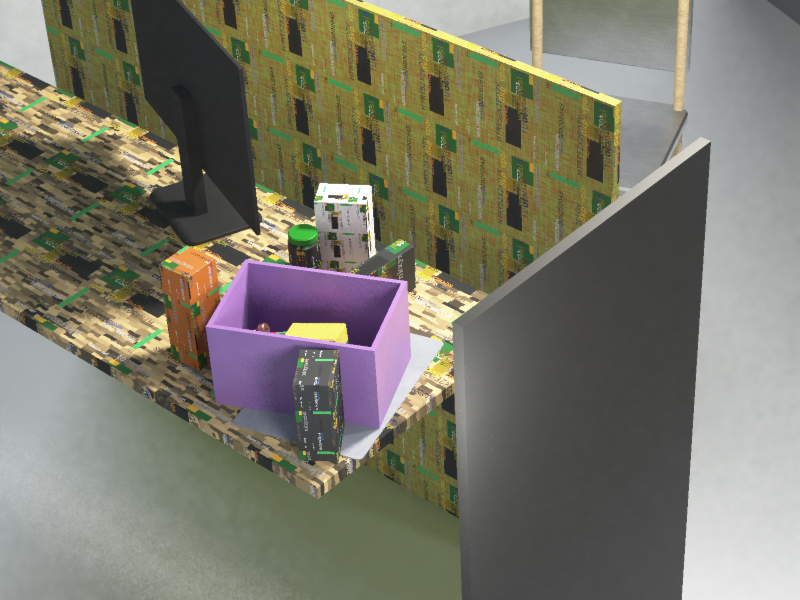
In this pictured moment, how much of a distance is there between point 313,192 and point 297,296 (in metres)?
0.789

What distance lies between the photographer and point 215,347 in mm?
3249

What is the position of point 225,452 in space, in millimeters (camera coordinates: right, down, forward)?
(-423, 369, 4594)

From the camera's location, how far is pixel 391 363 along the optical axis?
128.93 inches

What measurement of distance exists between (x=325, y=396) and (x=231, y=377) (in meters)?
0.244

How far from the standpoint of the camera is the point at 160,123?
4416 millimetres

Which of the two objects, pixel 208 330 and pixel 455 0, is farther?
pixel 455 0

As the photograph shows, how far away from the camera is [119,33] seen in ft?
14.273

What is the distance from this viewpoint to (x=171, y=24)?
361.4 centimetres

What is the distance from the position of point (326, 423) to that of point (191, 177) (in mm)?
789

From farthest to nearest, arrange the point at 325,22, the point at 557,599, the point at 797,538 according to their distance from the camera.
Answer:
the point at 797,538 > the point at 325,22 > the point at 557,599

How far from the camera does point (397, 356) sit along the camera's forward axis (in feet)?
10.857

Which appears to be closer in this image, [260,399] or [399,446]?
[260,399]

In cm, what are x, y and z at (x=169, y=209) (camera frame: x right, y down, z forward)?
(-46.3, -18.2, 380.7)

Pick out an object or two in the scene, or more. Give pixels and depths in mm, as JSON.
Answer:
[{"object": "jar", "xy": [304, 247], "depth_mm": 3533}]

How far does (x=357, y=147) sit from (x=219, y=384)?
0.837 m

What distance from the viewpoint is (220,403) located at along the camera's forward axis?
10.913ft

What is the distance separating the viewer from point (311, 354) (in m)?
3.160
